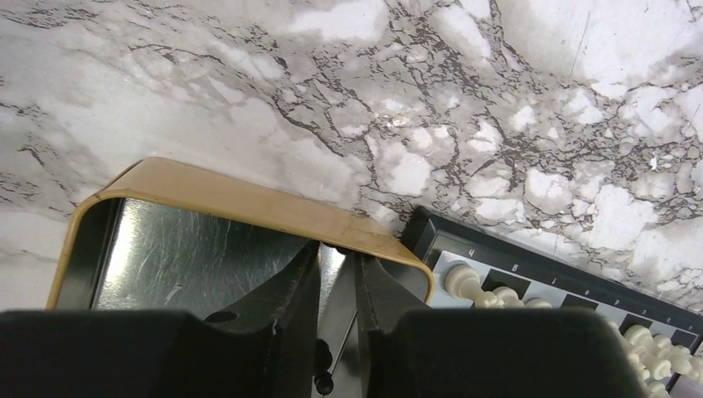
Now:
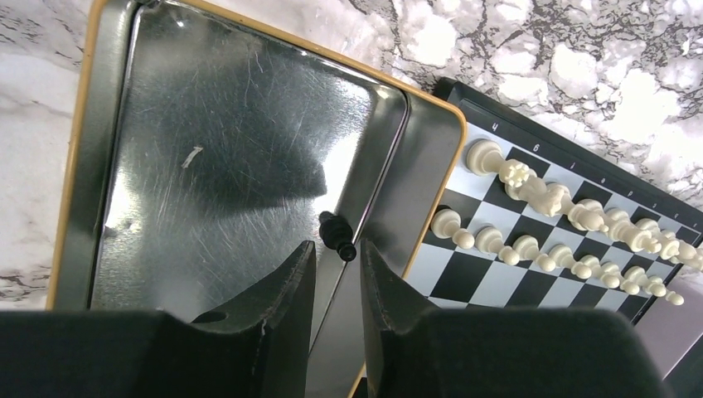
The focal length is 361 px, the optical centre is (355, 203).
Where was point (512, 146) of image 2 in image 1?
[490, 268]
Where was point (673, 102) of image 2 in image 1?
[649, 211]
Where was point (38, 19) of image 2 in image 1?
[36, 181]
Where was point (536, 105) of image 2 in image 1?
[514, 223]
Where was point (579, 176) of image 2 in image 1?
[562, 290]
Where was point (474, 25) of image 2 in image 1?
[447, 158]
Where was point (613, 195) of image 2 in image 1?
[599, 305]
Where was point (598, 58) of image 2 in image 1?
[570, 178]
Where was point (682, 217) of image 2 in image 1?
[676, 321]
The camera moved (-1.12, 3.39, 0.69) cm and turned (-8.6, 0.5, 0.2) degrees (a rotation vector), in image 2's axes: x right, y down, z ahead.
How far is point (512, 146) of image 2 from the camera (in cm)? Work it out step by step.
Match in image 1: (490, 268)
Lens distortion: small
Without the rotation = (490, 268) rotated by (8.6, -0.5, -0.2) degrees = (485, 213)
Disparity in y = 213 - 146 = 67 px
Pixels from centre = 213 - 203 = 10 px
Depth = (focal length * move down - pixels from centre * move ahead) / disparity = (361 * 3.39 - 10 * 0.69) / 67 = (1223.79 - 6.9) / 67 = 1216.89 / 67 = 18.2 cm
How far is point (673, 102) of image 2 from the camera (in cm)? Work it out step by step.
Match in image 1: (649, 211)
Lens distortion: small
Without the rotation = (649, 211) rotated by (8.6, -0.5, -0.2) degrees = (646, 156)
Disparity in y = 156 - 102 = 54 px
Pixels from centre = 156 - 203 = -47 px
Depth = (focal length * move down - pixels from centre * move ahead) / disparity = (361 * 3.39 - (-47) * 0.69) / 54 = (1223.79 - (-32.43)) / 54 = 1256.22 / 54 = 23.3 cm
